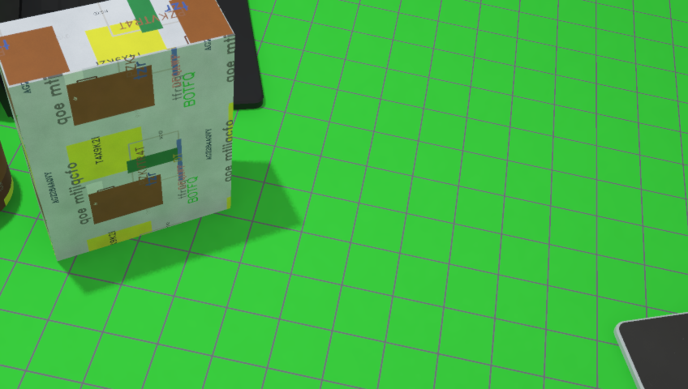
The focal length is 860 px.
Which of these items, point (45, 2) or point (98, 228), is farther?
point (45, 2)

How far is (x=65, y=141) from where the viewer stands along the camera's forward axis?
1.953 ft

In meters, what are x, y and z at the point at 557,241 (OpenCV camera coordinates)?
(0.194, 0.042, 0.776)

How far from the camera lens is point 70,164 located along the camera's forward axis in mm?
616

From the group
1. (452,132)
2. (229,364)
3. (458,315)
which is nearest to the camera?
(229,364)

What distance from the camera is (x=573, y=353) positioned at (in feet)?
2.328

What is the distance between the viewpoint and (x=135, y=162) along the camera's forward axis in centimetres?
64.7

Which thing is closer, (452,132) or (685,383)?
(685,383)

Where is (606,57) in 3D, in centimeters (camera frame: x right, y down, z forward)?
(28.5, -14.9, 93.0)

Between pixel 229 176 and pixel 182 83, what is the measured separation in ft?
0.429

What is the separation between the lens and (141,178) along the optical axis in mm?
665

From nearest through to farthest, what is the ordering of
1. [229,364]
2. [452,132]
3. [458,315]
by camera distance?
1. [229,364]
2. [458,315]
3. [452,132]

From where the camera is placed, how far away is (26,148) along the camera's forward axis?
584 millimetres

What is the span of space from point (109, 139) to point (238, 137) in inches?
7.90

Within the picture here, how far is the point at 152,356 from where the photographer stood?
663 millimetres

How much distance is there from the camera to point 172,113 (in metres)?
0.621

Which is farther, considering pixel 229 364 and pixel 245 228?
pixel 245 228

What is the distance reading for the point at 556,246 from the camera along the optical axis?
77.2cm

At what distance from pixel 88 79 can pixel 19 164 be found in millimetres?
233

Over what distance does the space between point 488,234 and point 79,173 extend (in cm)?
35.8

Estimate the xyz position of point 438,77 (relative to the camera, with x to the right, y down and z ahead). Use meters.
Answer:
(0.097, -0.121, 0.881)

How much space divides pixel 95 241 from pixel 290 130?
21.4 centimetres

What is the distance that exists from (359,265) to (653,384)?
25.8 cm
